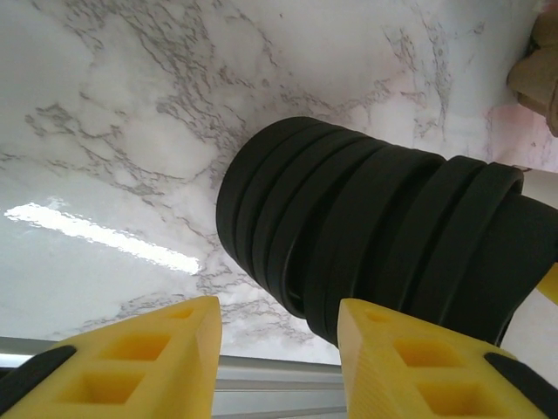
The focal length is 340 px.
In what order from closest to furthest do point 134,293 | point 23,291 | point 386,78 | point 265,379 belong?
point 23,291
point 134,293
point 386,78
point 265,379

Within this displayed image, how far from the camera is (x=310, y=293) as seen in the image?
0.396ft

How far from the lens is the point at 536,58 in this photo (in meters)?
0.270

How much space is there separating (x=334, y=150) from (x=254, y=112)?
0.044m

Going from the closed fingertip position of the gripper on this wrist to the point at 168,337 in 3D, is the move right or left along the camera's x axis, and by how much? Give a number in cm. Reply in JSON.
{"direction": "left", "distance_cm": 2.3}

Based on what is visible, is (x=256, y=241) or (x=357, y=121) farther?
(x=357, y=121)

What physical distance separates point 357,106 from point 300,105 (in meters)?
0.043

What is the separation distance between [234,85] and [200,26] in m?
0.026

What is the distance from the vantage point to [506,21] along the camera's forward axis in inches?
9.87

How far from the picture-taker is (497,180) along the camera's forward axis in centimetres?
10.4

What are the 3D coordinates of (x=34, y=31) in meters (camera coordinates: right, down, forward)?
(-0.072, -0.052, 0.100)

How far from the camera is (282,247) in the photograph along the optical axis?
0.127 meters

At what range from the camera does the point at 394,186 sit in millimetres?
111

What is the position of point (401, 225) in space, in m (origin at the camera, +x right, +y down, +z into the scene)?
(0.038, 0.005, 0.105)

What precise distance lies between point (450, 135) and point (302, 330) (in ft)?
0.623

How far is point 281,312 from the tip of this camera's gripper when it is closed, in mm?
139

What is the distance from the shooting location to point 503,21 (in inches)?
9.78

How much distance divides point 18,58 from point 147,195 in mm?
61

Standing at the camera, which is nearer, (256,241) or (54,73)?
(54,73)

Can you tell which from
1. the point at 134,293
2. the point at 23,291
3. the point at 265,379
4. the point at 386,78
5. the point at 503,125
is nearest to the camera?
the point at 23,291

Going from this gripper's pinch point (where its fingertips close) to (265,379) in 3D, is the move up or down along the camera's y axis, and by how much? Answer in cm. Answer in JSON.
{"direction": "down", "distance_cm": 9.7}

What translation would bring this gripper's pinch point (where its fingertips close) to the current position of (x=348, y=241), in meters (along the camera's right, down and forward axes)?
(0.022, -0.019, 0.016)

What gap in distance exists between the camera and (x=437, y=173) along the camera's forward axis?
0.364ft

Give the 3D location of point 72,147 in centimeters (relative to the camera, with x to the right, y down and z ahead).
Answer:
(-7.1, -2.1, 11.8)

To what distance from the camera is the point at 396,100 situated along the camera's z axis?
0.212 metres

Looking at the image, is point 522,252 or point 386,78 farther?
point 386,78

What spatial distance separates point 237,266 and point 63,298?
82mm
